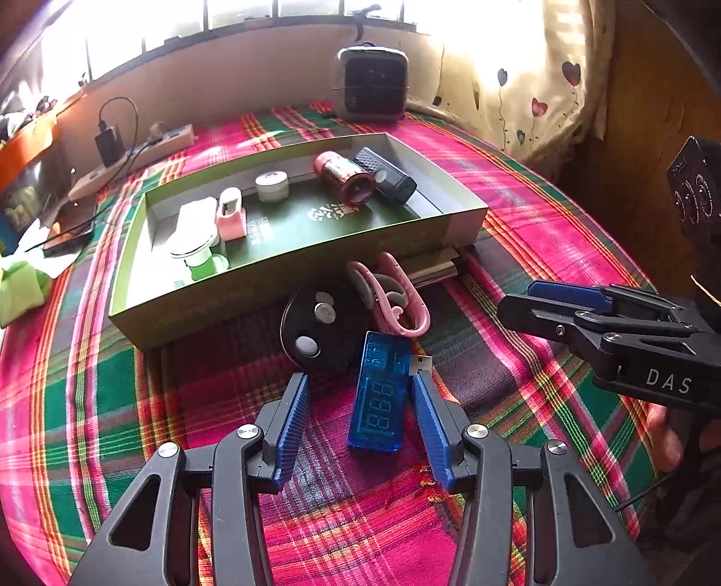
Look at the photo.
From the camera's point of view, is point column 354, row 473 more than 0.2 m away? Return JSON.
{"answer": false}
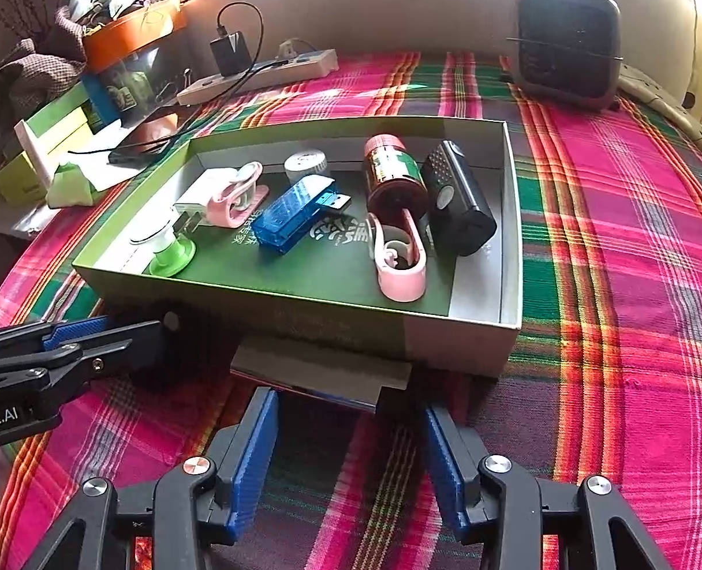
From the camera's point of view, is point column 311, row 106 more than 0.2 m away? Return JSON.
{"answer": true}
